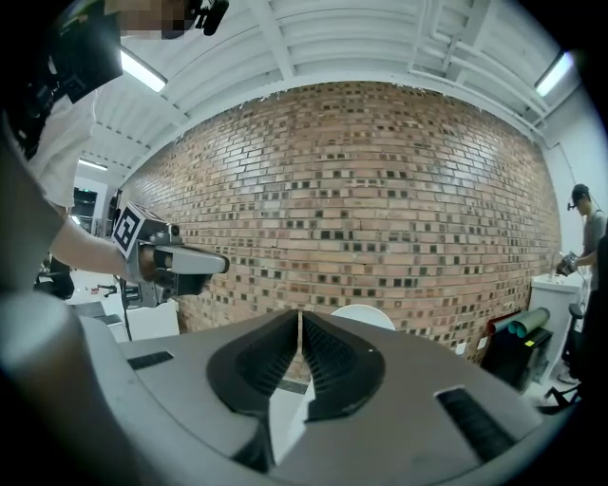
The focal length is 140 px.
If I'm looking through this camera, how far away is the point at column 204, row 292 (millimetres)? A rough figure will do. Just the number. 996
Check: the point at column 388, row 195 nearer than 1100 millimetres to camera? yes
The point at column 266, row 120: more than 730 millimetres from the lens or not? yes
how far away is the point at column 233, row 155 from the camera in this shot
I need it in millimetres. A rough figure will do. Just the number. 1016
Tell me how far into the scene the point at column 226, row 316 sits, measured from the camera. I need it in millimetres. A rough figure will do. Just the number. 927
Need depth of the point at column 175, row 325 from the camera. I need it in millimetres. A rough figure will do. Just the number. 956
